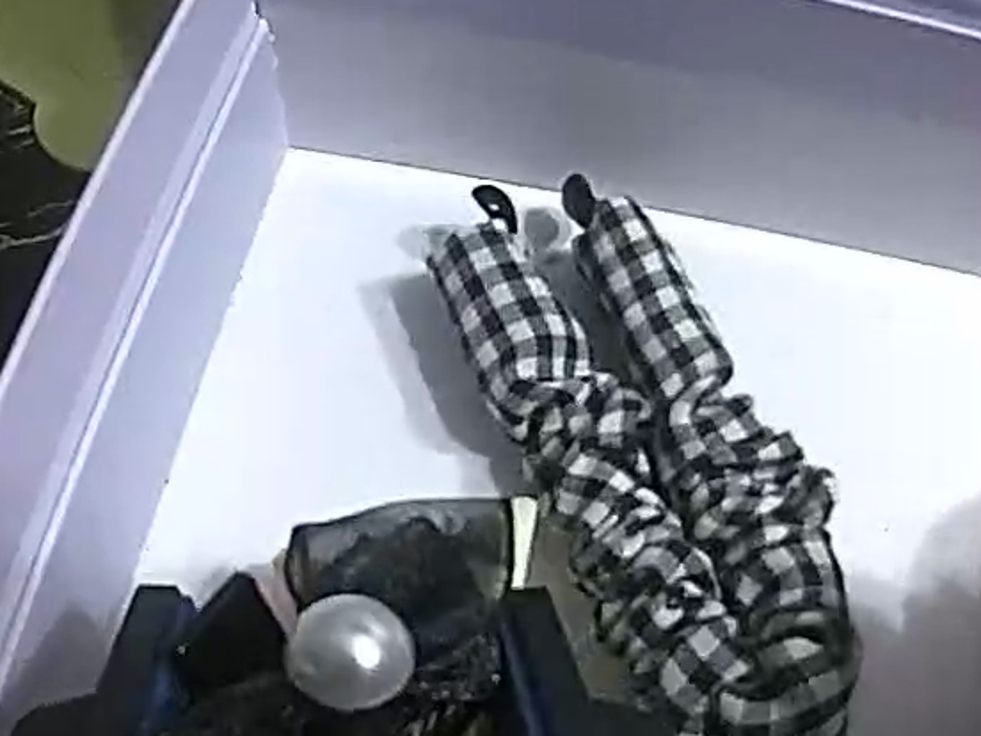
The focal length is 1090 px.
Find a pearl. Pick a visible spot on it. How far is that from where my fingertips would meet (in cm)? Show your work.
Where the fingertips would meet: pixel (343, 608), depth ≈ 13.1 cm
Pearl: pixel (347, 656), depth ≈ 9.7 cm
Forward = object depth - fingertip depth = 9.7 - 13.1 = -3.4 cm
Right of the fingertips ≈ 0.0 cm
Down from the fingertips ≈ -0.4 cm
Total distance = √(forward² + right² + down²) = √((-3.4)² + 0.0² + (-0.4)²) = 3.4 cm
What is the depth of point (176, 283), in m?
0.155
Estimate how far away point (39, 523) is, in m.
0.125
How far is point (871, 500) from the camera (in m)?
0.158
